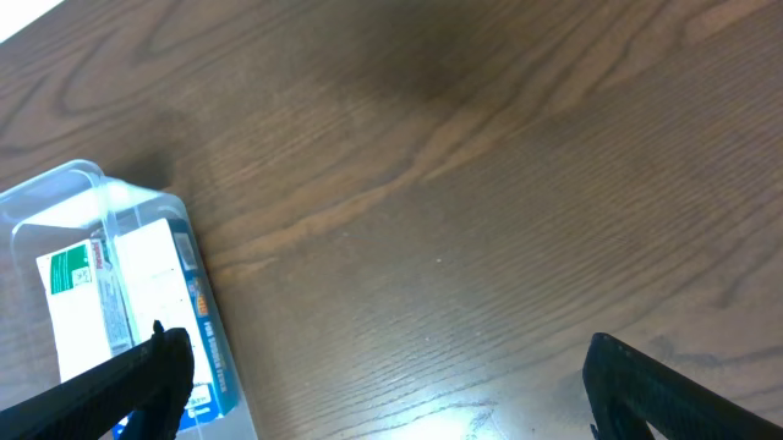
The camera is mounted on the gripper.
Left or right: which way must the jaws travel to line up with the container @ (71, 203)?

Left.

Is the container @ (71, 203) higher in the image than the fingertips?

Yes.

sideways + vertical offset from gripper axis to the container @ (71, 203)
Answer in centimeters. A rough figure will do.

Left 26 centimeters / down 5 centimeters.

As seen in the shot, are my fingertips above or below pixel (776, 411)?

Above.

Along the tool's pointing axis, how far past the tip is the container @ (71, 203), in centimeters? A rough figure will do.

Approx. 22 centimeters.

